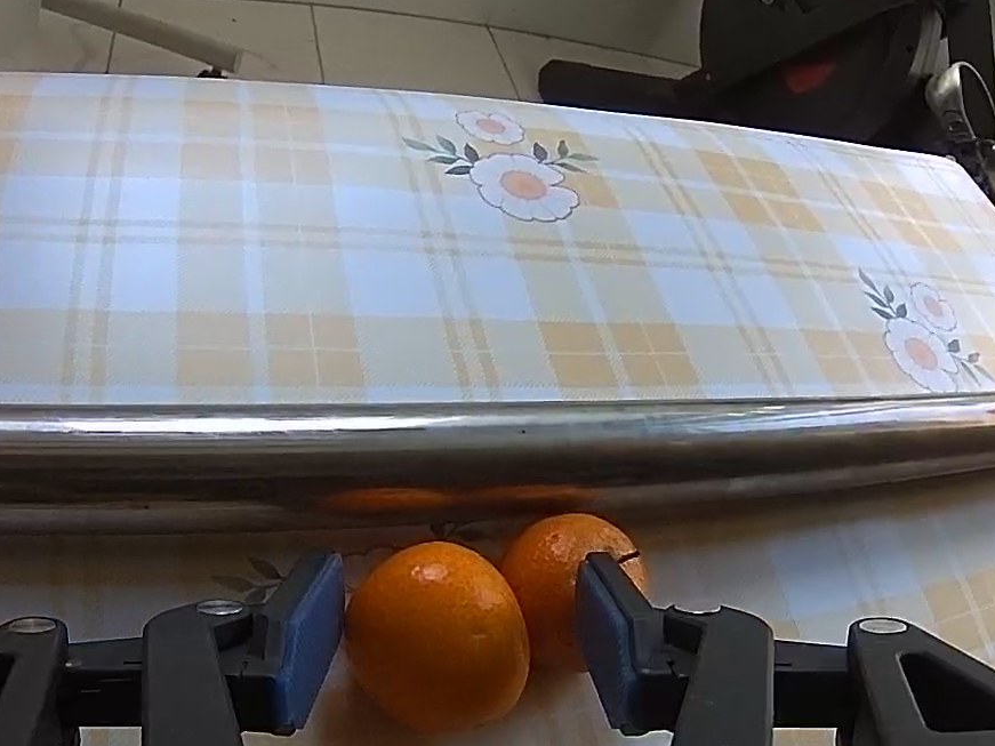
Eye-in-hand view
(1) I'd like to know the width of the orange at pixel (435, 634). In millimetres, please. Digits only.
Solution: 35
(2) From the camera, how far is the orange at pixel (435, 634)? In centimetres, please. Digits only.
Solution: 15.6
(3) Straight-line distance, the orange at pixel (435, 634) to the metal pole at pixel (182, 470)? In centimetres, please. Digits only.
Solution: 6.0
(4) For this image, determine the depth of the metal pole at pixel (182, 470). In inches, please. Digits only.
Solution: 6.6
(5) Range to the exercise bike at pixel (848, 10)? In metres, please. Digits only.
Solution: 0.923
